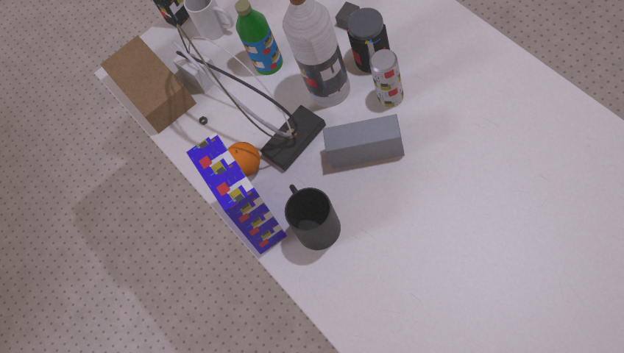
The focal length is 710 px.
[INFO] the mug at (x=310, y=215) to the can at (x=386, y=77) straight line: 0.3 metres
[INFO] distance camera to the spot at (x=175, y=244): 2.4 metres
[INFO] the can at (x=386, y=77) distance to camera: 1.3 metres
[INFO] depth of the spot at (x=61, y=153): 2.6 metres
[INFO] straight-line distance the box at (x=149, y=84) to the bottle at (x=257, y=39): 0.3 metres
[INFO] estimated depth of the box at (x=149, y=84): 1.5 metres
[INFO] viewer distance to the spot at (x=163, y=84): 1.5 metres
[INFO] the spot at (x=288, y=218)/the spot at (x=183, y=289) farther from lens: the spot at (x=183, y=289)
